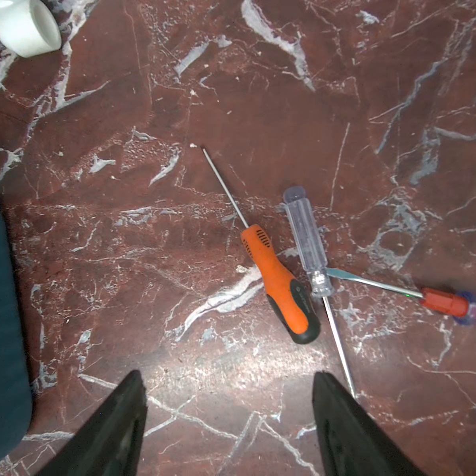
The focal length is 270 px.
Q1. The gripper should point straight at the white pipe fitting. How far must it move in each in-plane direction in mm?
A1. Correction is 160 mm left and 131 mm up.

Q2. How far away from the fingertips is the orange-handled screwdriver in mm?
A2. approx 97 mm

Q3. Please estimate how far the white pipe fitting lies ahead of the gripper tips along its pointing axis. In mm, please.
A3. Around 193 mm forward.

